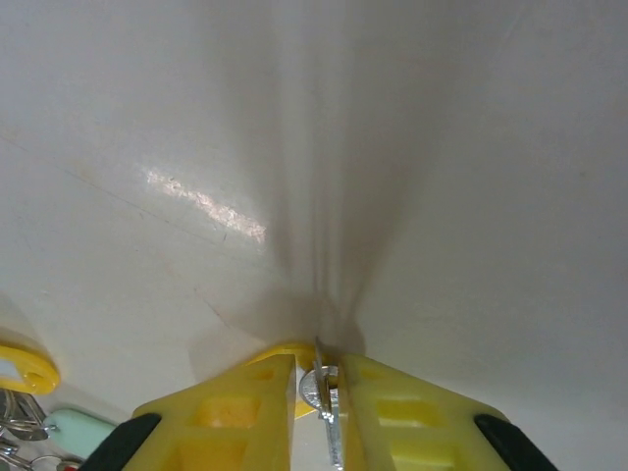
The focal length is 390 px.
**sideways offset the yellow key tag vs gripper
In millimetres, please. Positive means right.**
-93

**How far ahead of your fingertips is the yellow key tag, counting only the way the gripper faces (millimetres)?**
20

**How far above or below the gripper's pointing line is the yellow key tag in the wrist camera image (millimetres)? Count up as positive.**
-22

